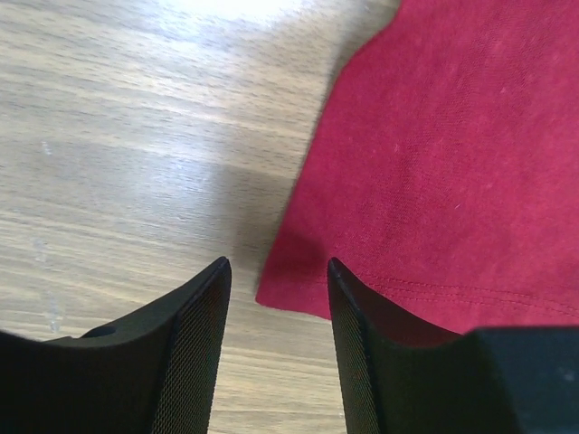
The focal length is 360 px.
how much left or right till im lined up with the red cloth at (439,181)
6.7 centimetres to the right
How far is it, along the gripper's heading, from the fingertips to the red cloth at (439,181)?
approximately 2.4 centimetres
